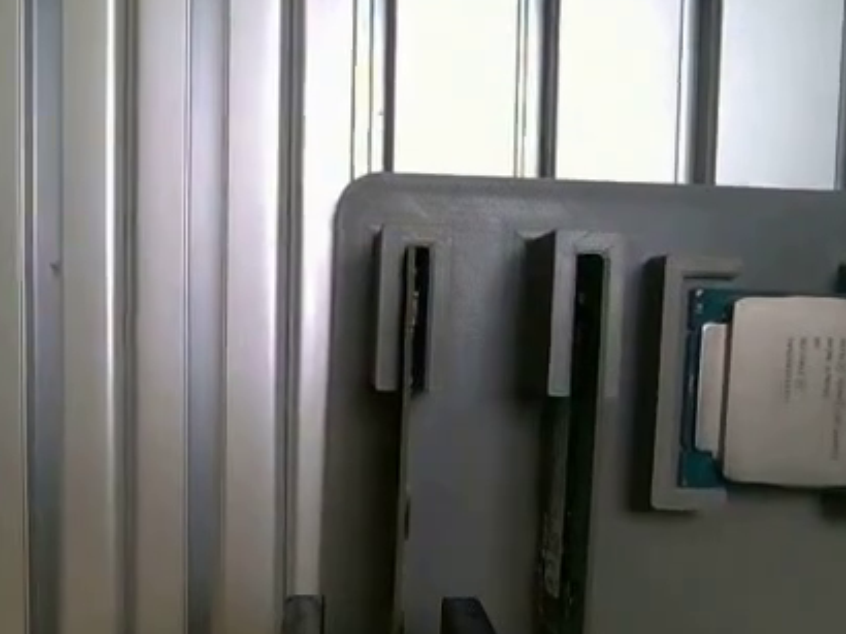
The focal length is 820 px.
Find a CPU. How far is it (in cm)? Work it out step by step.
Location: (805, 391)
Edges: (798, 485), (805, 296)
Size in pixels = sqrt((805 - 798)^2 + (485 - 296)^2) = 189 px
Physical size ≈ 4.3 cm
Distance = focal length * physical size / size in pixels = 820 * 4.3 / 189 = 18.7 cm
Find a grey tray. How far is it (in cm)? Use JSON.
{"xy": [814, 606], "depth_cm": 19.7}
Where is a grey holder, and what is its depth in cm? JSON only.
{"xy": [733, 606], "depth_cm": 19.7}
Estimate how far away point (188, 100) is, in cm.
20.0
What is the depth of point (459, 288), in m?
0.193
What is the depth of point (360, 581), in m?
0.200
